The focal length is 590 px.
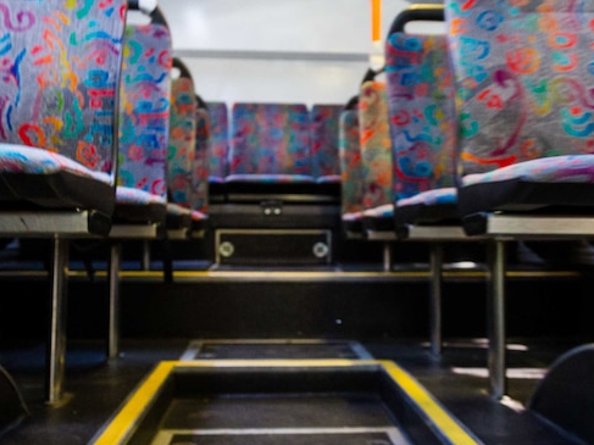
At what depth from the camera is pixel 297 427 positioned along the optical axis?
158cm

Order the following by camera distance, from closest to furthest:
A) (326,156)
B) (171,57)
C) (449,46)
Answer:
1. (449,46)
2. (171,57)
3. (326,156)

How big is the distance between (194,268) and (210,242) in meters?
0.79

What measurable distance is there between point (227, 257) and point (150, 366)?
5.96 ft

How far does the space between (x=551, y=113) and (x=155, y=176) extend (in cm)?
126

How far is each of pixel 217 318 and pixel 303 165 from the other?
2.70m

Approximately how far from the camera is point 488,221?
1118mm

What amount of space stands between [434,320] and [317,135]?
3.09m

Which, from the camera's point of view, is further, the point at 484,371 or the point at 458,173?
the point at 484,371

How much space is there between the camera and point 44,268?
2.70 m

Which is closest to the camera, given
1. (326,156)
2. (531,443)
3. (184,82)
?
(531,443)

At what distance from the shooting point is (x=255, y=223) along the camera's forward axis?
3808 mm

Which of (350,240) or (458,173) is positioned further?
(350,240)

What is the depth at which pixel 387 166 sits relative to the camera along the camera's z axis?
9.72 ft

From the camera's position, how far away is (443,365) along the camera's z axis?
198 centimetres

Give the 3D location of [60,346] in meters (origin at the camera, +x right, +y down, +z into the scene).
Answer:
(-0.60, 0.31, 1.48)

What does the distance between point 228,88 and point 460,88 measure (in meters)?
5.13

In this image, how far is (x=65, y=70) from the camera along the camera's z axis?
1406mm

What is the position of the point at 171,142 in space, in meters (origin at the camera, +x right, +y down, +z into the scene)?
(-0.59, -0.37, 2.84)

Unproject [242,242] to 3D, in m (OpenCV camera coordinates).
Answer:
(-0.34, 0.13, 3.73)

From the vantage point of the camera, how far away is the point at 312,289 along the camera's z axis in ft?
8.66

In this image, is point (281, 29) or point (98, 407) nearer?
point (98, 407)

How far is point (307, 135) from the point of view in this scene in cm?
513
